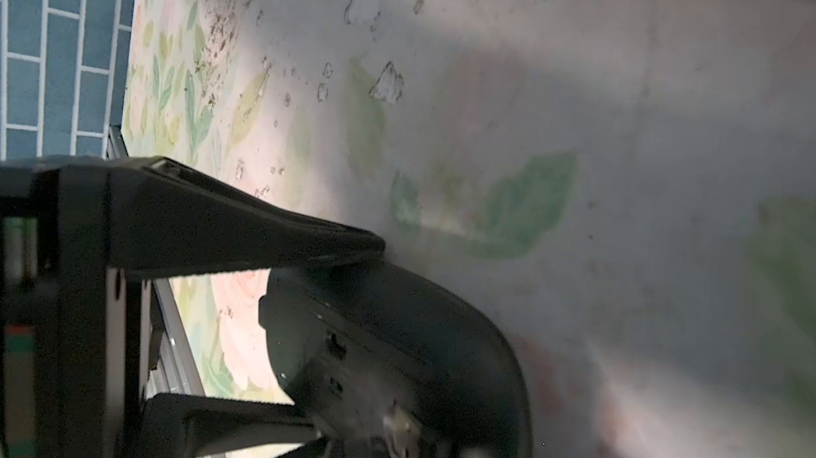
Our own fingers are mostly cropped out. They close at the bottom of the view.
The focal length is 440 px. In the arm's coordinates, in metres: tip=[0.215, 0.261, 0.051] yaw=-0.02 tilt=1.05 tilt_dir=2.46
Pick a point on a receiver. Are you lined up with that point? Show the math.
Receiver: at (399, 426)
Going straight down, the gripper lands at: (418, 433)
Gap right in the picture ≈ -0.006 m
Gap up in the picture ≈ 0.000 m
Picture right, in the arm's axes = (cos(yaw), sin(yaw)) = (cos(-0.02), sin(-0.02)) = (1.000, -0.020)
Picture up, in the arm's axes = (-sin(yaw), cos(yaw)) = (0.020, 1.000)
Move = gap right × picture right + gap up × picture up = -0.006 × (1.000, -0.020) + 0.000 × (0.020, 1.000) = (-0.006, 0.000) m
New position = tip + move = (0.215, 0.261) + (-0.006, 0.000) = (0.209, 0.261) m
Length of the move = √((-0.006)² + 0.000²) = 0.006 m
Lined up (within 0.02 m)? 0.006 < 0.02, so yes
